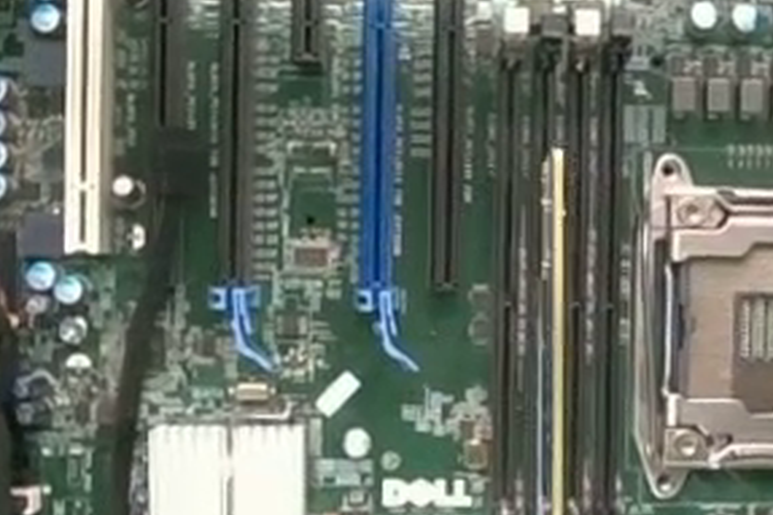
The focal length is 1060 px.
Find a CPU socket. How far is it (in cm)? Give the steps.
Location: (758, 284)
Edges: (758, 190), (758, 467)
Apparent size = 467 - 190 = 277 px
True size: about 8.4 cm
Distance = focal length * true size / apparent size = 1060 * 8.4 / 277 = 32.1 cm
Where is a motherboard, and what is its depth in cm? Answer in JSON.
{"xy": [591, 225], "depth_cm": 31.7}
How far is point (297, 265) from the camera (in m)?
0.312
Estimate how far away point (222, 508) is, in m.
0.306
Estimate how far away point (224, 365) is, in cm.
31.2
